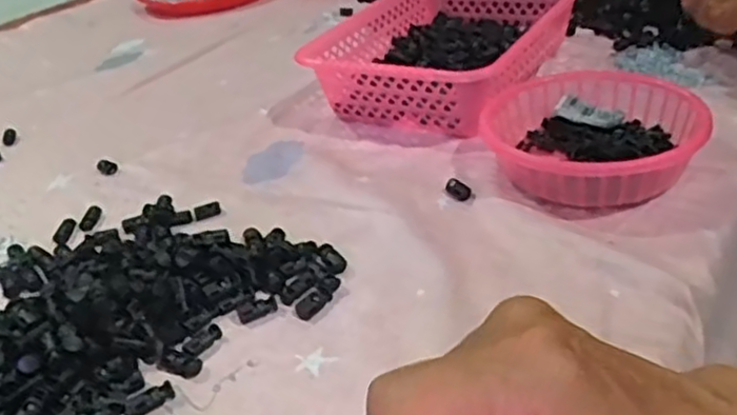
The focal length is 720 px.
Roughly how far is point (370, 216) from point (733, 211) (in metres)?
0.263

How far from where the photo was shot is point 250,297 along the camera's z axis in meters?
0.495

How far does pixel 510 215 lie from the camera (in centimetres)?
54.0

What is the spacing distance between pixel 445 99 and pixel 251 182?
18.8cm

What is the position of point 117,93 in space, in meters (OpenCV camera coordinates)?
(-0.301, -0.137, 0.847)

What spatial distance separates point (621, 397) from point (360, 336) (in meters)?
0.266

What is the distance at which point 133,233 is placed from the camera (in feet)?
1.930

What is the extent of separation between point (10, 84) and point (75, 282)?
0.522 m

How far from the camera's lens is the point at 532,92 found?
635 millimetres

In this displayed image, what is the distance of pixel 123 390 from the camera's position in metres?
0.439

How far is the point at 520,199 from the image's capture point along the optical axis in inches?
21.98

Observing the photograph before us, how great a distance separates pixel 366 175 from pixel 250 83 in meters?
0.285

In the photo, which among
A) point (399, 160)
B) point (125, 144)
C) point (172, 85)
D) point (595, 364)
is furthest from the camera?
point (172, 85)

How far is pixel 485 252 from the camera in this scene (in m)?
0.518

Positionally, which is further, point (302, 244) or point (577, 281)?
point (302, 244)

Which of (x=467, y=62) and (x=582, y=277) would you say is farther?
(x=467, y=62)

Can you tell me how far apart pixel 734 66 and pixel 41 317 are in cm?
64.5

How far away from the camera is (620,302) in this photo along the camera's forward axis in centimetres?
45.9

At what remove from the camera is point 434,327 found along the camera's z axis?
46.1 cm

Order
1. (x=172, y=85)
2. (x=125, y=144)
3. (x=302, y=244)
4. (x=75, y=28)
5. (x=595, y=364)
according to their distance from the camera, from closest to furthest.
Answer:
(x=595, y=364), (x=302, y=244), (x=125, y=144), (x=172, y=85), (x=75, y=28)

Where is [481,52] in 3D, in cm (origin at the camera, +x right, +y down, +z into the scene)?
(11.7, -16.1, 74.6)

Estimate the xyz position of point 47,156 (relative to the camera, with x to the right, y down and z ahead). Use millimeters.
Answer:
(-329, -52, 724)

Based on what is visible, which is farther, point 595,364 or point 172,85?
point 172,85
